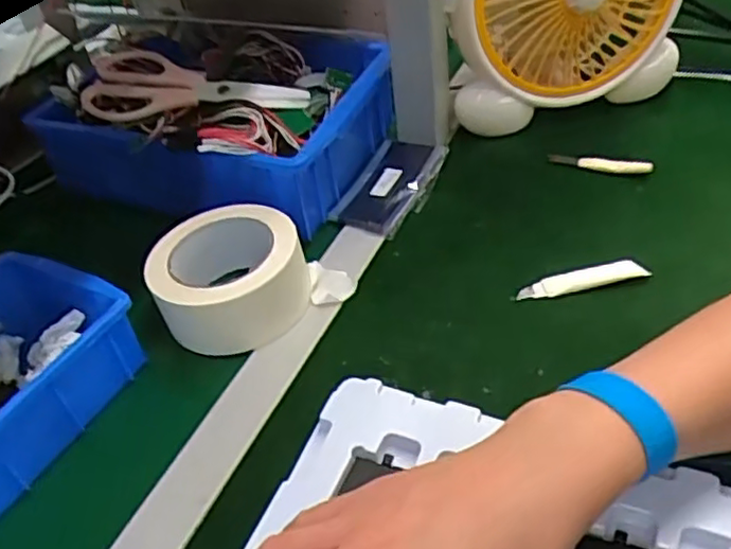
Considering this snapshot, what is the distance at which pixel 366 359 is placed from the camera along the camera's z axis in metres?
0.48

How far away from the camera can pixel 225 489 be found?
1.382 feet

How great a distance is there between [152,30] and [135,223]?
7.27 inches

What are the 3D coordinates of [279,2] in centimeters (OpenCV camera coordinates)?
(-9.2, -28.9, 74.3)

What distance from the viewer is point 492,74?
60.7cm

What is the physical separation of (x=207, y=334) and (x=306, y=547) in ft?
0.77

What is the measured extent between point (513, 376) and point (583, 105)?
1.046 ft

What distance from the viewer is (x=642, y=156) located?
1.955 feet

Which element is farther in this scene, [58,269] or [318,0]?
[318,0]

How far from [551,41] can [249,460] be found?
0.47 meters

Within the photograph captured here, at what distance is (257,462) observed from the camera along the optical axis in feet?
1.43

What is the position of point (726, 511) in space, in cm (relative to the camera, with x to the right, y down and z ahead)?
(17.4, 11.4, 33.7)

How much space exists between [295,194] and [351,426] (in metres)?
0.23

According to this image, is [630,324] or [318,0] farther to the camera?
[318,0]

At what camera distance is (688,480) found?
0.35 m

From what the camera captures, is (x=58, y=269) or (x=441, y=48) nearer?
(x=58, y=269)

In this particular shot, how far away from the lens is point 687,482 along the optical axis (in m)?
0.35

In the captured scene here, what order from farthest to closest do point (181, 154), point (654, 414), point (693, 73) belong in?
1. point (693, 73)
2. point (181, 154)
3. point (654, 414)

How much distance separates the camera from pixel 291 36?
610mm

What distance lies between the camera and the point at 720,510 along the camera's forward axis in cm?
33.8

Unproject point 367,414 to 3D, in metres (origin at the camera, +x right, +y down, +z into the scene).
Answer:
(0.001, 0.081, 0.404)

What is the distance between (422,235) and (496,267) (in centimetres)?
6.9

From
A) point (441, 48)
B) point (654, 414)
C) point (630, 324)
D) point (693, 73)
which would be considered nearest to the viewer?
point (654, 414)
